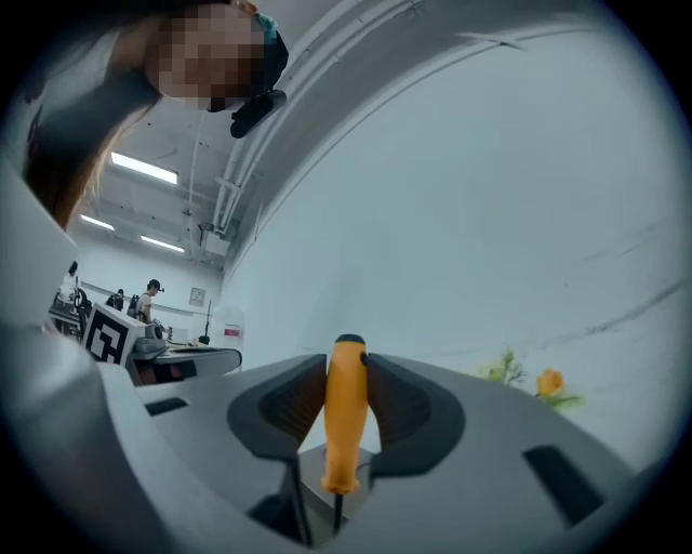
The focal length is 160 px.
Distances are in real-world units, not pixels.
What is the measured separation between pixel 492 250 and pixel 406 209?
217 mm

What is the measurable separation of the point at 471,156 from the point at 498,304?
32.3cm

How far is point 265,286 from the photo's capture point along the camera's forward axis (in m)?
0.97

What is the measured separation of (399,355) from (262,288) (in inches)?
38.68

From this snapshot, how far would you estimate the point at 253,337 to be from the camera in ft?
3.19

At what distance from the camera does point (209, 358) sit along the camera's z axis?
0.450 feet

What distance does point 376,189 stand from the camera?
461 millimetres

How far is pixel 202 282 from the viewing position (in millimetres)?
3449

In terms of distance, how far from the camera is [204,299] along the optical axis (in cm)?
342.4

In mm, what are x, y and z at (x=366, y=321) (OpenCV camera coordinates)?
(42, 117, 390)

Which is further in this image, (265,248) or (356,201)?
(265,248)

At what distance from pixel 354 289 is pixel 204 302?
15.774 feet

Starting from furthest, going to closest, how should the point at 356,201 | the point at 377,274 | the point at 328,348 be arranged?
1. the point at 356,201
2. the point at 328,348
3. the point at 377,274

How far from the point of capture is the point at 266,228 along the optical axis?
1.29 metres

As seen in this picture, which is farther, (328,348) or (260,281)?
(260,281)

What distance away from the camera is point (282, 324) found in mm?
695

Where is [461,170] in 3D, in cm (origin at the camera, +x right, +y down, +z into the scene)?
(25.0, -23.1, 28.6)
